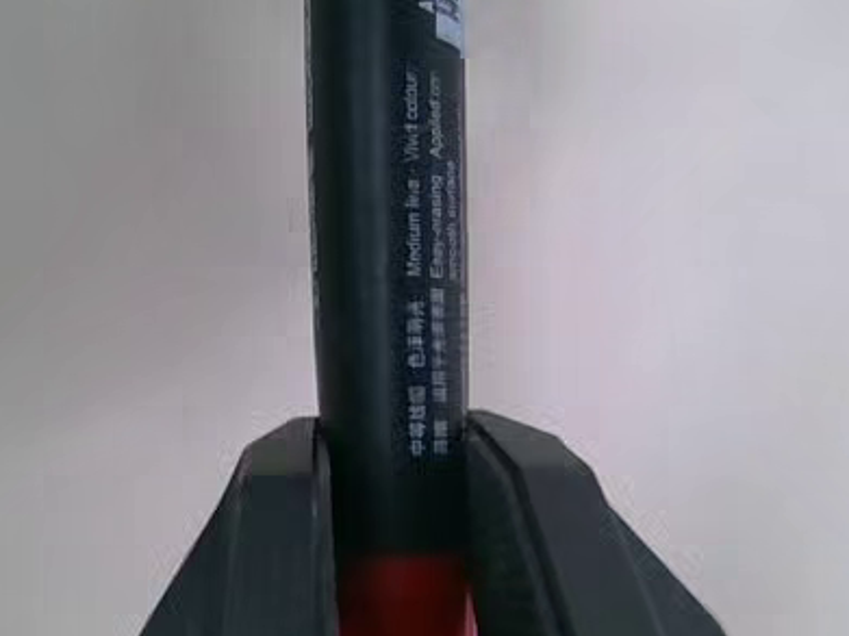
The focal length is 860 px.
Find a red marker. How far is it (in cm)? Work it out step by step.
Location: (387, 72)
Endpoints: (317, 353), (464, 350)
Apparent size = sqrt((464 - 317)^2 + (353 - 350)^2) = 147 px
True size: about 1.5 cm
Distance from the camera = focal length * true size / apparent size = 860 * 1.5 / 147 = 8.8 cm
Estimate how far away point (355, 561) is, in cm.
8.7
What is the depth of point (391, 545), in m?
0.086
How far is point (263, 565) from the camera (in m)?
0.065
